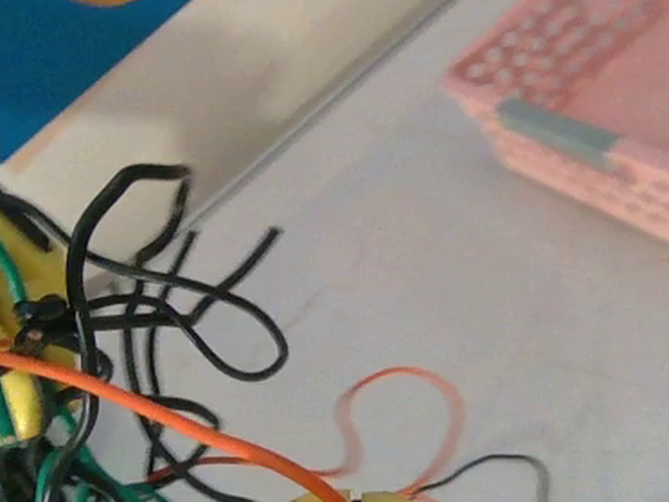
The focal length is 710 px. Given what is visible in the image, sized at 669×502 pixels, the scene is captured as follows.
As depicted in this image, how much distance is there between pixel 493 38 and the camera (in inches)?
16.78

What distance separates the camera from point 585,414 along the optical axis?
0.322 metres

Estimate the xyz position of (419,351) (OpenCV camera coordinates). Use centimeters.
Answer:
(4.9, 5.8, 40.3)

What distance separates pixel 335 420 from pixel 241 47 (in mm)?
430

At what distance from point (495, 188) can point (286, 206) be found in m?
0.193

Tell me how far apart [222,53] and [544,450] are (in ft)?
1.688

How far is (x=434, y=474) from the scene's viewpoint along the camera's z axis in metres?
0.345

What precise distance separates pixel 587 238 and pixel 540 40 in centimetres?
13.4

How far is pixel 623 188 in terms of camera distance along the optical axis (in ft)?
1.130

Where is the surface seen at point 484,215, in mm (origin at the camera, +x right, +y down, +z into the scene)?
(95, -23, 447)

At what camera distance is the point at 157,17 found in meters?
0.658

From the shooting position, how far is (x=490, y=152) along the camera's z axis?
487mm

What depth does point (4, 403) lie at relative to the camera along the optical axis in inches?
5.24

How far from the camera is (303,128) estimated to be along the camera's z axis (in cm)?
68.1

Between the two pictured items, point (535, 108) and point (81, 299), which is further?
point (535, 108)

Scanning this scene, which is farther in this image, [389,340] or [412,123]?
[412,123]

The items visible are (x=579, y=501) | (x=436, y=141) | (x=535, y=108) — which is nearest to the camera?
(x=579, y=501)
